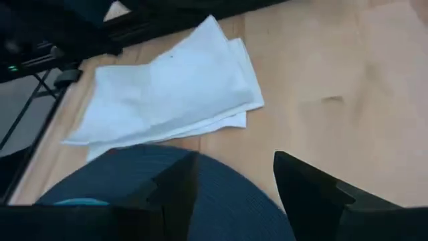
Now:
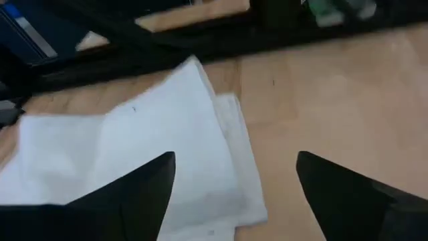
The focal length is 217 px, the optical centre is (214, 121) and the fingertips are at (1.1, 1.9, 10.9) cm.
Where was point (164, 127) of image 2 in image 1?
[196, 64]
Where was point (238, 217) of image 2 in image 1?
[247, 105]
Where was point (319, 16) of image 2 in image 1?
out of view
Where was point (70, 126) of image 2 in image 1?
[129, 72]
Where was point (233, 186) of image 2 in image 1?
[244, 87]
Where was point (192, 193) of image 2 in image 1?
[218, 96]
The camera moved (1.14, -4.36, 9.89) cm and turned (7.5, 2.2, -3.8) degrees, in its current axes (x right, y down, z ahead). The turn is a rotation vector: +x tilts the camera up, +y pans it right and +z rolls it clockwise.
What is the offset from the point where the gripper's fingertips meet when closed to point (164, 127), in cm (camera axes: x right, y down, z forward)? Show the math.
In image 1: (196, 64)
Lens distortion: small
Corrected for the turn = (196, 64) rotated by (-7.5, -2.2, 3.8) degrees = (191, 92)
Shift in y = 92 - 127 = -35 px
Pixels from centre = 92 - 121 = -29 px
Depth = (focal length * move down - pixels from centre * move ahead) / shift = (217 * (-4.36) - (-29) * 9.89) / (-35) = (-946.12 - (-286.81)) / (-35) = -659.31 / (-35) = 18.8 cm
Right of the camera = (x - centre x) * depth / focal length = (164 - 214) * 18.8 / 217 = -4.3 cm
Down from the camera = (y - centre y) * depth / focal length = (127 - 121) * 18.8 / 217 = 0.5 cm
From the fingertips = (right, down, depth) - fingertips = (-4.3, 0.5, 18.8) - (1.1, 1.9, 10.9) = (-5.4, -1.4, 7.9) cm
Would the fingertips close on that exact spot? no
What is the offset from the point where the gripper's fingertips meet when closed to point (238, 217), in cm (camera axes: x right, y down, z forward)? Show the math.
In image 1: (247, 105)
Lens distortion: small
Corrected for the turn = (247, 105) rotated by (-7.5, -2.2, 3.8) degrees = (239, 135)
Shift in y = 135 - 217 = -82 px
Pixels from centre = 135 - 121 = 14 px
Depth = (focal length * move down - pixels from centre * move ahead) / shift = (217 * (-4.36) - 14 * 9.89) / (-82) = (-946.12 - 138.46) / (-82) = -1084.58 / (-82) = 13.2 cm
Right of the camera = (x - centre x) * depth / focal length = (238 - 214) * 13.2 / 217 = 1.5 cm
Down from the camera = (y - centre y) * depth / focal length = (217 - 121) * 13.2 / 217 = 5.8 cm
From the fingertips = (right, down, depth) - fingertips = (1.5, 5.8, 13.2) - (1.1, 1.9, 10.9) = (0.4, 3.9, 2.3) cm
Would the fingertips close on that exact spot? no
